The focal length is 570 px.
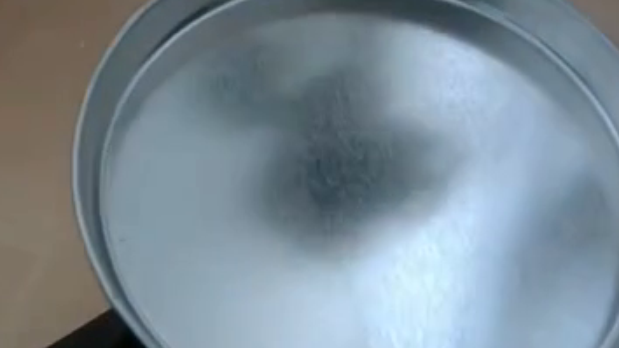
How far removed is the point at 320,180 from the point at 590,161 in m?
0.03

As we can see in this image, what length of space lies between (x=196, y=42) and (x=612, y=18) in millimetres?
216

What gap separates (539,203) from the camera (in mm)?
70

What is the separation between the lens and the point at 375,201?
69 millimetres

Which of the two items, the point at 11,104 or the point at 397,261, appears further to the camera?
the point at 11,104

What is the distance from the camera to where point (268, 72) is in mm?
78

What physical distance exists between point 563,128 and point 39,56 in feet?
0.57

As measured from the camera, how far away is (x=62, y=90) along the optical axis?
0.19m

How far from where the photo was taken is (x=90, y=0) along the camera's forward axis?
21.0cm

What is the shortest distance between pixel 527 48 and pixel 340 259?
0.04 metres

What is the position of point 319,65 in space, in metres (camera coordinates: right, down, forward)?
(0.001, -0.015, 0.080)

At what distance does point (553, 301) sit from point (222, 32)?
0.176 ft

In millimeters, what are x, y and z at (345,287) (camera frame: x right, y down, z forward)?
(4, 13, 63)

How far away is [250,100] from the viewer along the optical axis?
7.5cm

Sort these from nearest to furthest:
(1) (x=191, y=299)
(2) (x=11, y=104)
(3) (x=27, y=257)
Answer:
1. (1) (x=191, y=299)
2. (3) (x=27, y=257)
3. (2) (x=11, y=104)

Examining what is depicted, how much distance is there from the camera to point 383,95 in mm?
78

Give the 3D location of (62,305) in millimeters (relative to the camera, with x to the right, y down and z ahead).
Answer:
(-67, 35, 147)

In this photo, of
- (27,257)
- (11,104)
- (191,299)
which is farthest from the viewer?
(11,104)

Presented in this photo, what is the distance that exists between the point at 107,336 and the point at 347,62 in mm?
53

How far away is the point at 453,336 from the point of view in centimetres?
6.0

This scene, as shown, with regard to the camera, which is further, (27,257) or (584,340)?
(27,257)

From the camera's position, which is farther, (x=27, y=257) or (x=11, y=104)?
(x=11, y=104)

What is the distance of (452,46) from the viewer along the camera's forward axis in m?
0.08
